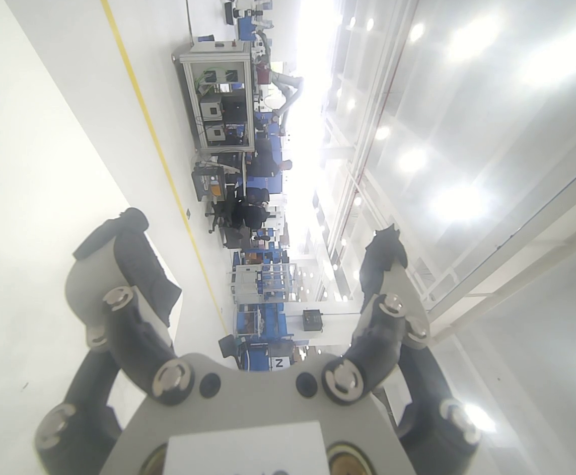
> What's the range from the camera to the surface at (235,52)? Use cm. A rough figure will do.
Maybe 229 cm.
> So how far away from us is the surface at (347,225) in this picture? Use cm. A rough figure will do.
About 699 cm.
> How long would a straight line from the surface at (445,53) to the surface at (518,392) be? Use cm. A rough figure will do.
It comes to 501 cm.
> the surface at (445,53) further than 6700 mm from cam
no
